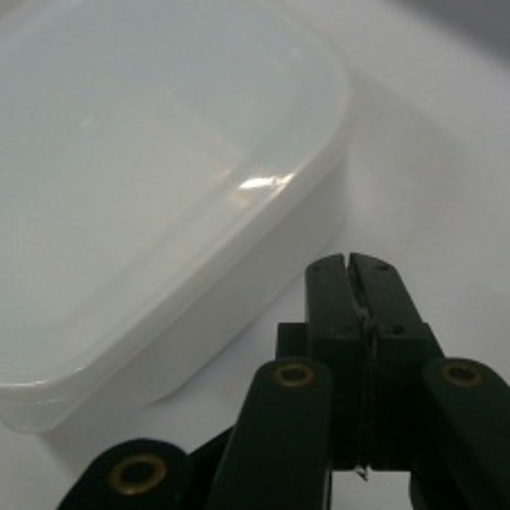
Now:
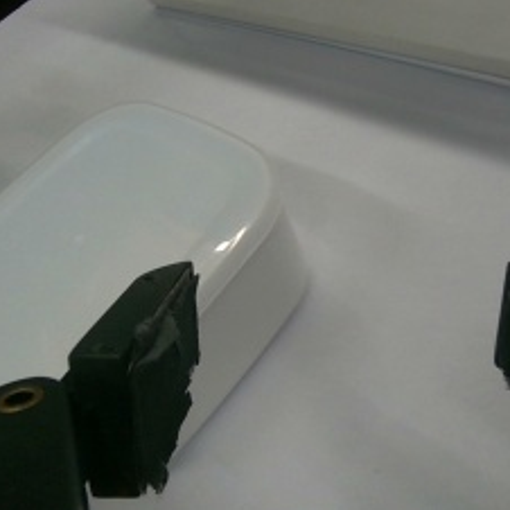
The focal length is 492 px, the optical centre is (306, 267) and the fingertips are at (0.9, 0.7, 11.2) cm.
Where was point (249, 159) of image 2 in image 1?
[328, 70]
